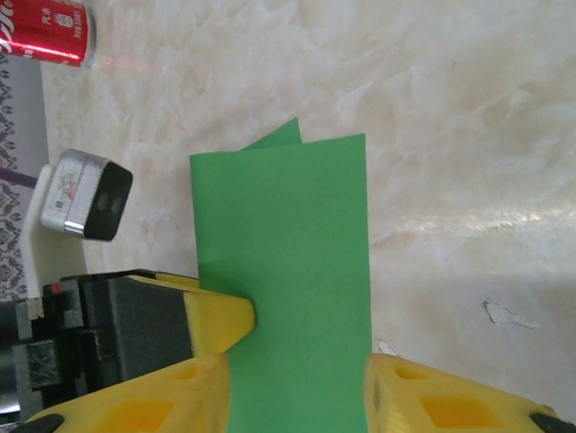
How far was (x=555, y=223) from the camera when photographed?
0.119 meters

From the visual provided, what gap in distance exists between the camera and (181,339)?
0.571ft

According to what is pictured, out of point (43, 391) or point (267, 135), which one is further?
point (267, 135)

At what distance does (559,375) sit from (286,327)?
12.0 centimetres

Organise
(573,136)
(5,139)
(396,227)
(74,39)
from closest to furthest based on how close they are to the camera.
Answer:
(573,136) → (396,227) → (74,39) → (5,139)

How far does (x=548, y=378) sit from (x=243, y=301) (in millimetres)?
129

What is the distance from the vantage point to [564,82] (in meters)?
0.115

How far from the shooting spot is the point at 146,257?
0.359 m

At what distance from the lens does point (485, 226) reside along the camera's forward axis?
13.5cm

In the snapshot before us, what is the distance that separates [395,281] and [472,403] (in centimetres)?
9.5

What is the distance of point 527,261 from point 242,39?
0.621ft

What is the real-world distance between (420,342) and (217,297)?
92 millimetres

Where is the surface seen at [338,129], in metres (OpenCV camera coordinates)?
(0.023, -0.040, 0.181)

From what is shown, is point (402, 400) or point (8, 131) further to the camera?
point (8, 131)

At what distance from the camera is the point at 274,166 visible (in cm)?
21.1

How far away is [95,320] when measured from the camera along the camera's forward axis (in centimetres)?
17.8

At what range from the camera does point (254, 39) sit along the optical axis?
224mm

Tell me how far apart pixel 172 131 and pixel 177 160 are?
0.023 metres

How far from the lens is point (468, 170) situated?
0.138m

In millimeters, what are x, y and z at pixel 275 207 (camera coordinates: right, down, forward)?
(-6, -5, 210)

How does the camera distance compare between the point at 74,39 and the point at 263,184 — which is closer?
the point at 263,184

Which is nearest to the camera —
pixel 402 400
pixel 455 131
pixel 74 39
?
pixel 402 400

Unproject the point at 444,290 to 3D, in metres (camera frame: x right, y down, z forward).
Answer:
(0.059, 0.028, 0.147)
